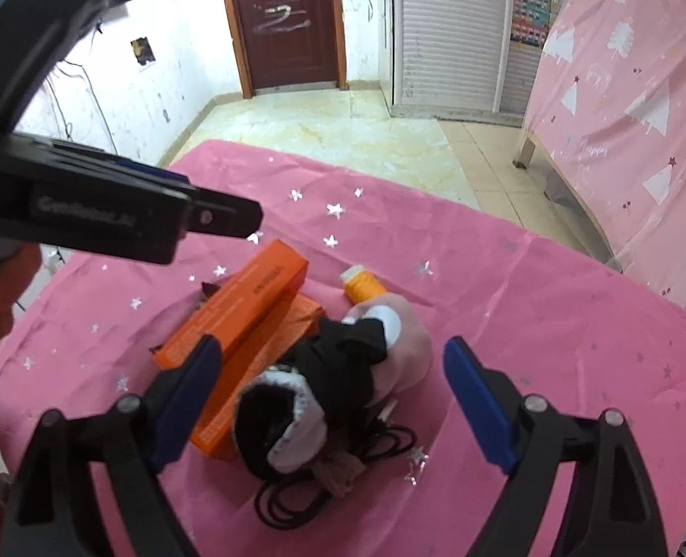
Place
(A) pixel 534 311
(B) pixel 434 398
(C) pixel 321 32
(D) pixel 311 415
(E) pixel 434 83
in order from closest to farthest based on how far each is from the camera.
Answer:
(D) pixel 311 415
(B) pixel 434 398
(A) pixel 534 311
(E) pixel 434 83
(C) pixel 321 32

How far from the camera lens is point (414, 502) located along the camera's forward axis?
115 mm

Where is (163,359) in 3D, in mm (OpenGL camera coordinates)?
(-79, -37, -119)

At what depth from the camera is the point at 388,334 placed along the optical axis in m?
0.124

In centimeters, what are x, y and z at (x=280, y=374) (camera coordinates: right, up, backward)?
(-2.3, -3.6, -11.0)

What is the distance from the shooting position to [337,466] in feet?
0.373

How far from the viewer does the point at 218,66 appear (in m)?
2.036

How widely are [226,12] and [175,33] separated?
479 mm

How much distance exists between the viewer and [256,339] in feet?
0.472

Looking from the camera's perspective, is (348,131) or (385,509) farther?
(348,131)

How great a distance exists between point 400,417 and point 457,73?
2.131m

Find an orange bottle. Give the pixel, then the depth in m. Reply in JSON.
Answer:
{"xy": [365, 286], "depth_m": 0.171}

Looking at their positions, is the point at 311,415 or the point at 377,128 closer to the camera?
the point at 311,415

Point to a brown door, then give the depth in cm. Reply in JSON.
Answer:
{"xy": [283, 12], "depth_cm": 172.6}

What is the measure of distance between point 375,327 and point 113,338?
0.177 metres

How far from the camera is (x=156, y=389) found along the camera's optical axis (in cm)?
6.9

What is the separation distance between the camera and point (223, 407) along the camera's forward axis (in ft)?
0.411

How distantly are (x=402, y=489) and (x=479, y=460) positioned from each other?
0.041 metres

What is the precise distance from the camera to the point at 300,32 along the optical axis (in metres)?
1.877
